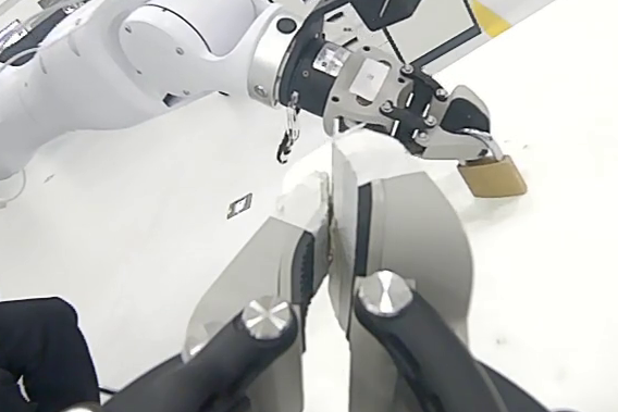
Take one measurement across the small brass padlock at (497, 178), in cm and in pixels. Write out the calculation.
True size: about 4.0 cm
Opposite edges: (465, 183), (521, 176)
Apparent size = sqrt((521 - 465)^2 + (183 - 176)^2) = 56 px
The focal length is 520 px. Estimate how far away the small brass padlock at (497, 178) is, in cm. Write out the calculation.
Distance from the camera = focal length * true size / apparent size = 520 * 4.0 / 56 = 37.1 cm
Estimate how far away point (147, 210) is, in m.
2.770
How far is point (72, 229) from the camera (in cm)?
308.5
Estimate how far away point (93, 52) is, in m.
0.418
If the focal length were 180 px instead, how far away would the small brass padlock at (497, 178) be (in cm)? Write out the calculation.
Distance from the camera = focal length * true size / apparent size = 180 * 4.0 / 56 = 12.9 cm
